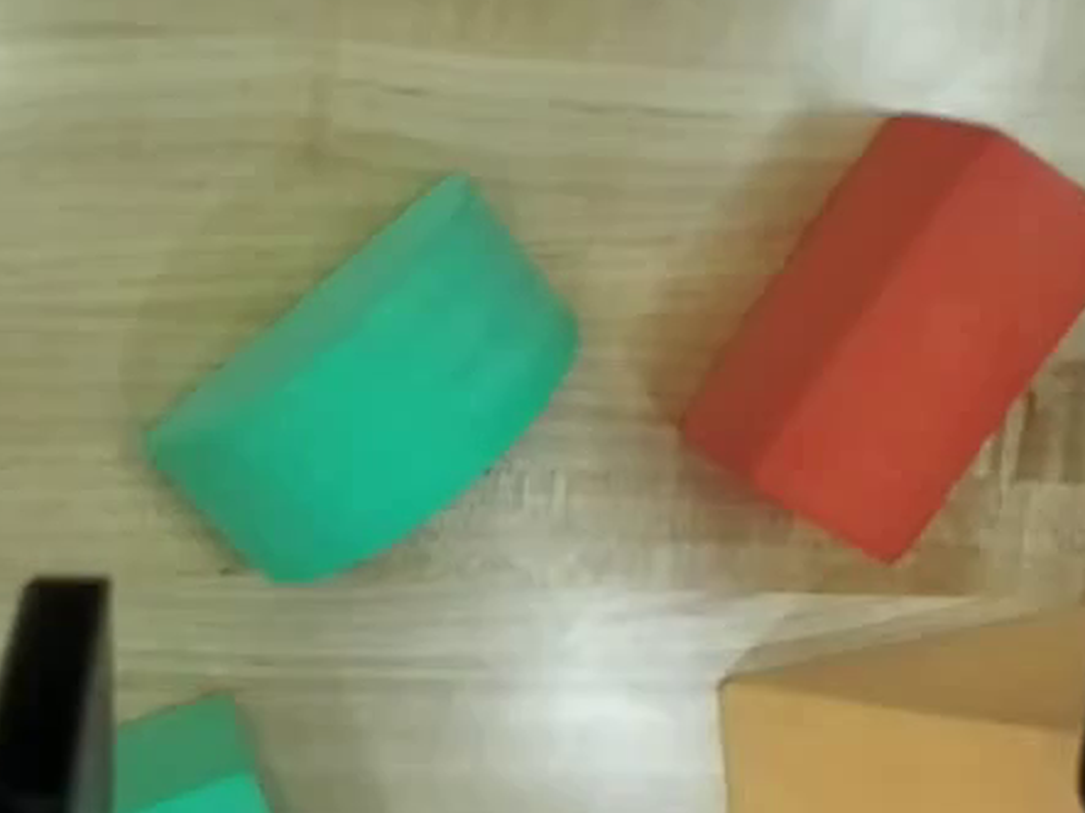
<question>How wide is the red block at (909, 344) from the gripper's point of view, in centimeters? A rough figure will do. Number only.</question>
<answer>5</answer>
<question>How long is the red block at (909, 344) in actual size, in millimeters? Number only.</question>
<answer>77</answer>
